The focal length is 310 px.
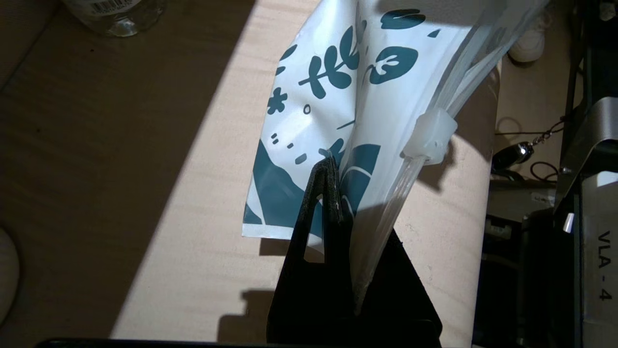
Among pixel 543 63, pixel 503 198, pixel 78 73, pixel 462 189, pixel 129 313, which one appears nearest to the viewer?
pixel 129 313

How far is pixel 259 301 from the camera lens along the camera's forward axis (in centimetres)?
18.4

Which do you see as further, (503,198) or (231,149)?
(503,198)

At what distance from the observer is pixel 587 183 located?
32.3cm

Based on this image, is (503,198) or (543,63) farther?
(543,63)

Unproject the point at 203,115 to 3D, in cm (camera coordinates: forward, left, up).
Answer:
(22.2, 7.5, 4.4)

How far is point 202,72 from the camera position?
23.3 cm

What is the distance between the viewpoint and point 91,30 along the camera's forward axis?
0.244 metres

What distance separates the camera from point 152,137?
0.216 metres

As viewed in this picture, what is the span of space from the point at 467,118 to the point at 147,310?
24.3cm

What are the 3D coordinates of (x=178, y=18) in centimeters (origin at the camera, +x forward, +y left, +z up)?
(24.9, 10.4, 12.7)

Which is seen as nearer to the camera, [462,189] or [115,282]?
[115,282]

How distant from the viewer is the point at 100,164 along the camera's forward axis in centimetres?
21.0

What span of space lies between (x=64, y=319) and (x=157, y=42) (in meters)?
0.198

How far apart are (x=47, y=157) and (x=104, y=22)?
10.3 cm

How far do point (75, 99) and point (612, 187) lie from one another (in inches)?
18.33

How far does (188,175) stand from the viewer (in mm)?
208

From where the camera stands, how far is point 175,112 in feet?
0.729

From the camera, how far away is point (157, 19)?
0.808 ft

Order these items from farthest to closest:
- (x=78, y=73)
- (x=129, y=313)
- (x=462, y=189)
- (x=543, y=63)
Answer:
(x=543, y=63), (x=78, y=73), (x=462, y=189), (x=129, y=313)

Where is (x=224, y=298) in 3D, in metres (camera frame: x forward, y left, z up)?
(0.184, 0.050, -0.071)

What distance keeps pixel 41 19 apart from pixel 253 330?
0.277 m

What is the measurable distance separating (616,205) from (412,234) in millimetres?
234
